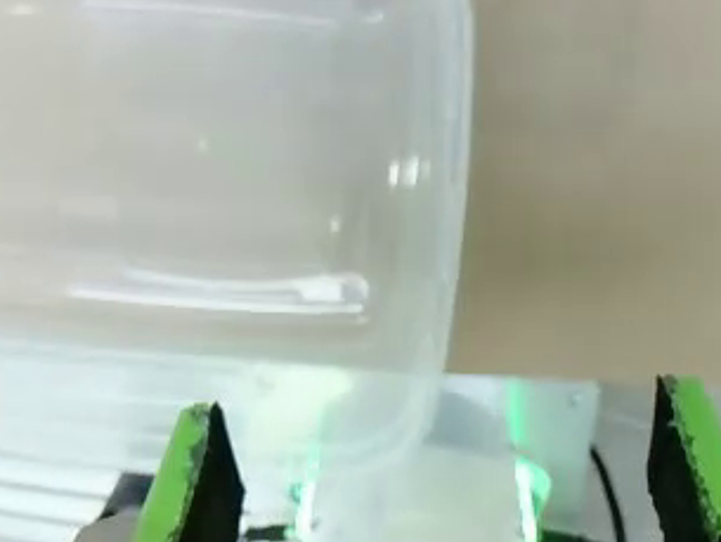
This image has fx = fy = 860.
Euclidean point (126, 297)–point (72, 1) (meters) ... 0.145
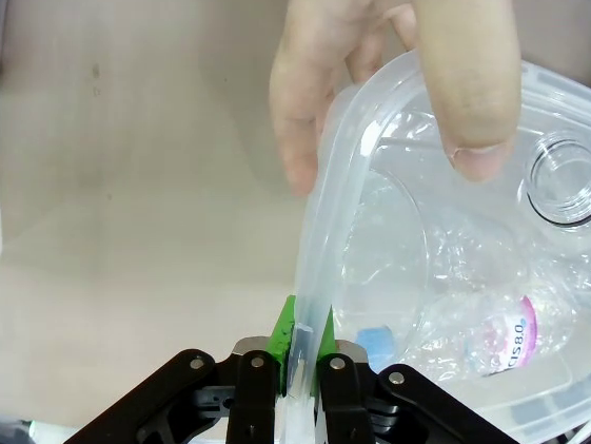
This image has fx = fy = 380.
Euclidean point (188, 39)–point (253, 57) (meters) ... 0.045
